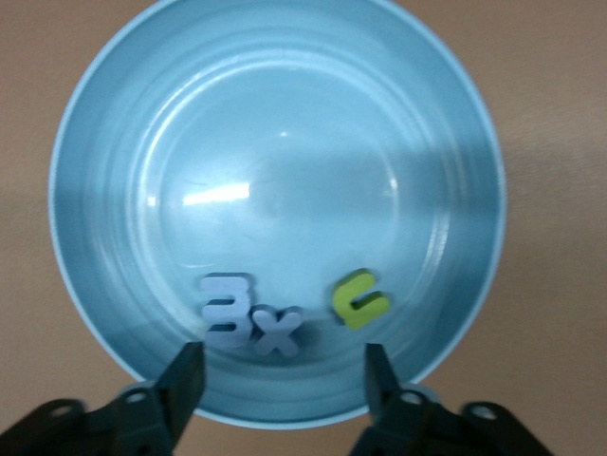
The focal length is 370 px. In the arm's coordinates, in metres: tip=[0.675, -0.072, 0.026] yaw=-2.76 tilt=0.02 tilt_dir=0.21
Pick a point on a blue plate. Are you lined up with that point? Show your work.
Blue plate: at (275, 114)
Spot straight below the gripper: (286, 353)
Offset right in the image ≈ -0.004 m
Offset up in the image ≈ 0.117 m
Image right, in the arm's axes = (cos(yaw), sin(yaw)) = (cos(-2.76), sin(-2.76)) = (-0.928, -0.372)
Image up, in the arm's axes = (-sin(yaw), cos(yaw)) = (0.372, -0.928)
Move = offset right × image right + offset up × image up = -0.004 × (-0.928, -0.372) + 0.117 × (0.372, -0.928) = (0.047, -0.107) m
Target = tip + move = (0.675, -0.072) + (0.047, -0.107) = (0.722, -0.179) m
Length of the move = √(0.047² + (-0.107)²) = 0.117 m
Lined up (within 0.02 m)? 0.117 ≥ 0.02, so no
